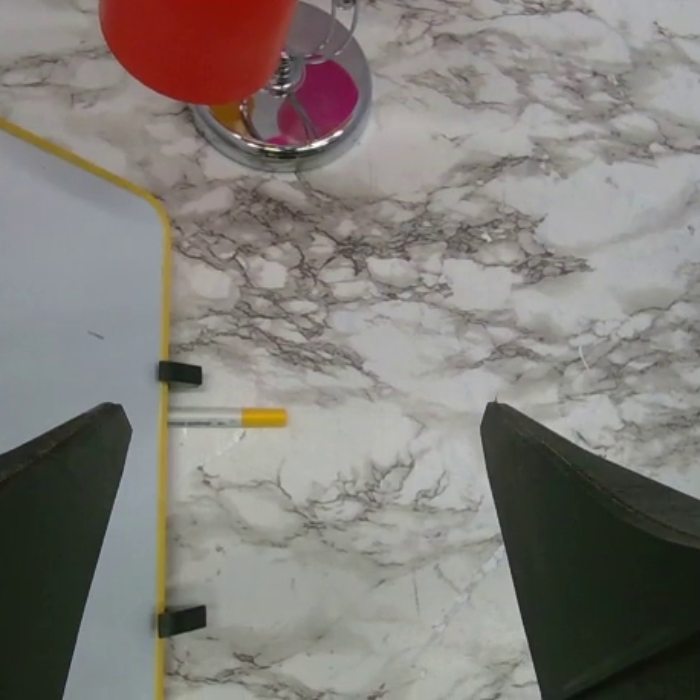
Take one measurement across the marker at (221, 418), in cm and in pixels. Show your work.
Actual size ≈ 7.9 cm
Opposite edges: (168, 418), (286, 418)
Size in the image = 286 − 168 = 118 px
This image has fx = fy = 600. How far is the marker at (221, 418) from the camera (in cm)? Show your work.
Depth = focal length × actual size / size in the image = 600 × 7.9 / 118 = 40.2 cm
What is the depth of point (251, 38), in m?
0.25
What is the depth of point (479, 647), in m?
0.40
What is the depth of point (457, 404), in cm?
43.9
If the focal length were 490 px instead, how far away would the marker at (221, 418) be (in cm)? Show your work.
Depth = focal length × actual size / size in the image = 490 × 7.9 / 118 = 32.8 cm
